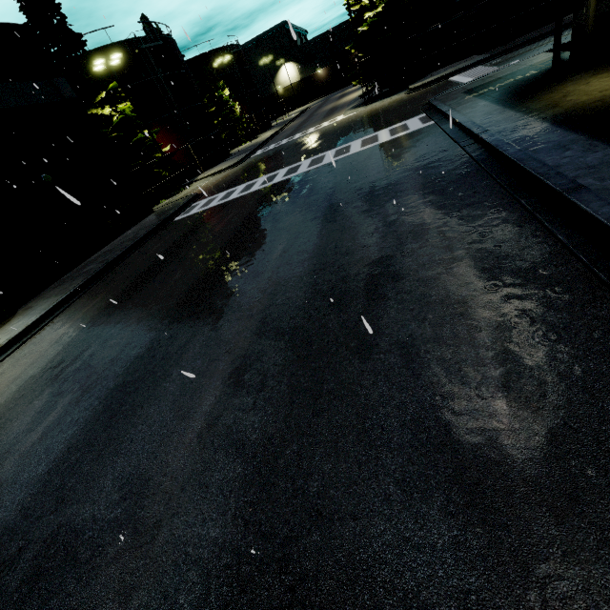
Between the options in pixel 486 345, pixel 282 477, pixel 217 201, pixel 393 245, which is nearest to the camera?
pixel 282 477

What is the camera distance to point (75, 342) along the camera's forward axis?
8.59m

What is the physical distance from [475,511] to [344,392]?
1.73 metres

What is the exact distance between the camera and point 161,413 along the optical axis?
483cm

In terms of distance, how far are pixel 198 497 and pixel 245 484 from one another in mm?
589

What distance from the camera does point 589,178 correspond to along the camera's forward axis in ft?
16.4

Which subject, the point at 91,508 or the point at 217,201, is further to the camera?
the point at 217,201

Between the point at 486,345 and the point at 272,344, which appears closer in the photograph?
the point at 486,345

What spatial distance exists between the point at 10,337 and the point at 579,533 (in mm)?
14459

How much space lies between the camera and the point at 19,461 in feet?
17.1

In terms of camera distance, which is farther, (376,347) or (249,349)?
(249,349)

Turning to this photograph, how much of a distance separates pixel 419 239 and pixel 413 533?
493cm

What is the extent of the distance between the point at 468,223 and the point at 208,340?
18.1 feet

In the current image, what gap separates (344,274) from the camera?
607 cm

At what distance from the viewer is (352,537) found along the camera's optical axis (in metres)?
2.62

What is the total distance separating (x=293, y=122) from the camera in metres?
45.3

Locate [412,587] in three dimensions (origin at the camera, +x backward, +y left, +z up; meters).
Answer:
(-2.25, -0.79, -2.08)

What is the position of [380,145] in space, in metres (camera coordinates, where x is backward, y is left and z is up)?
(-13.42, -3.33, 7.03)

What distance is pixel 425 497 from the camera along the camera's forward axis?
104 inches

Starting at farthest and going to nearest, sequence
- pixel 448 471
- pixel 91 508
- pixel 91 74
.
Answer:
pixel 91 74 > pixel 91 508 > pixel 448 471

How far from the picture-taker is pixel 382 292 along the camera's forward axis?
515 centimetres

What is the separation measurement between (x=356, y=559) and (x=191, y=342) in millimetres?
4798

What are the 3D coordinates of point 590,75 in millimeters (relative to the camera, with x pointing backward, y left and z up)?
(-9203, -8614, 6917)
